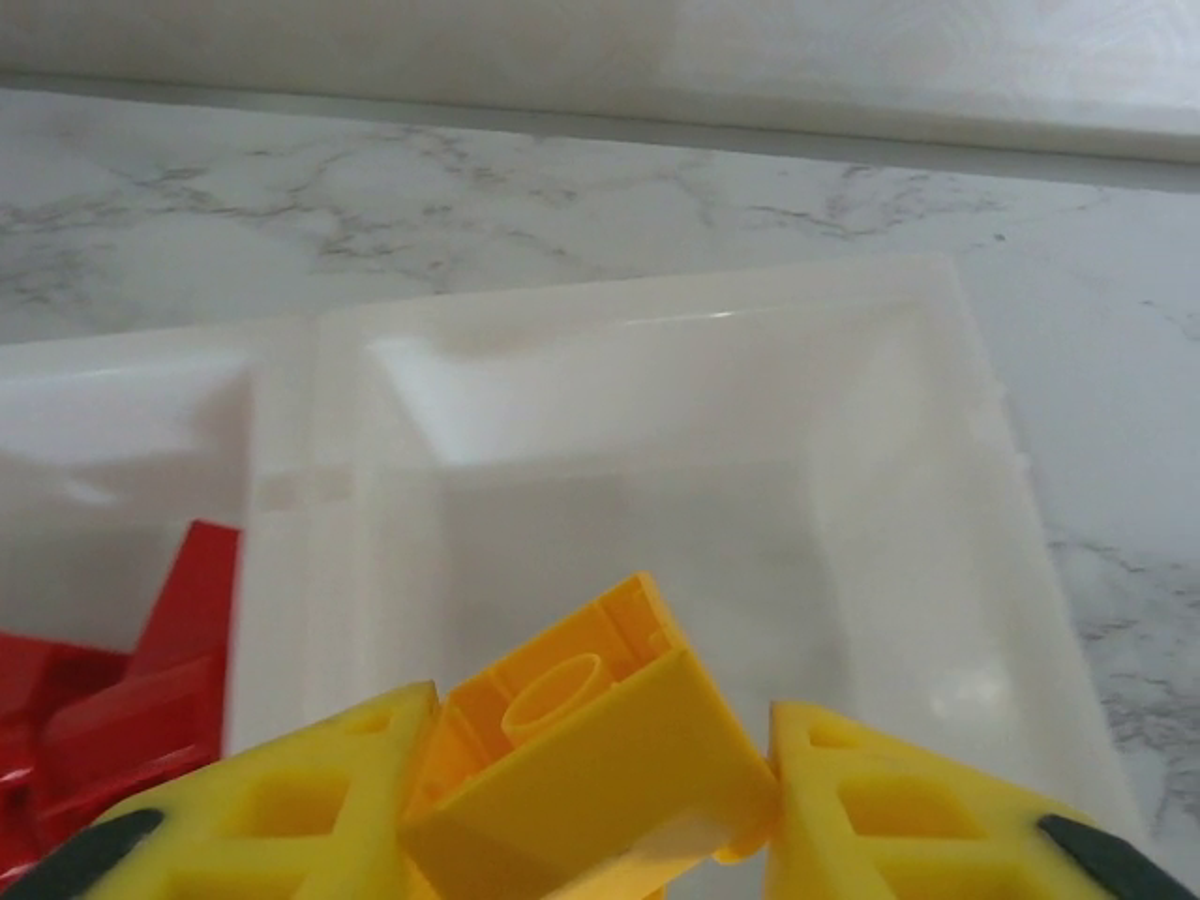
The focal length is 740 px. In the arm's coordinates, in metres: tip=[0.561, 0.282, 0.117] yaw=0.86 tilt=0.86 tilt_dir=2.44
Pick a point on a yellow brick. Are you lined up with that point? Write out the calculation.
Yellow brick: at (572, 741)
Spot straight below the gripper: (604, 741)
Error right in the image ≈ -0.002 m
Error up in the image ≈ -0.002 m
Image right, in the arm's axes = (cos(yaw), sin(yaw)) = (cos(0.86), sin(0.86)) = (0.652, 0.758)
Image up, in the arm's axes = (-sin(yaw), cos(yaw)) = (-0.758, 0.652)
Move = error right × image right + error up × image up = -0.002 × (0.652, 0.758) + (-0.002) × (-0.758, 0.652) = (0.000, -0.003) m
Target = tip + move = (0.561, 0.282) + (0.000, -0.003) = (0.561, 0.279) m
Length of the move = √(0.000² + (-0.003)²) = 0.003 m
Lined up (within 0.02 m)? 0.003 < 0.02, so yes
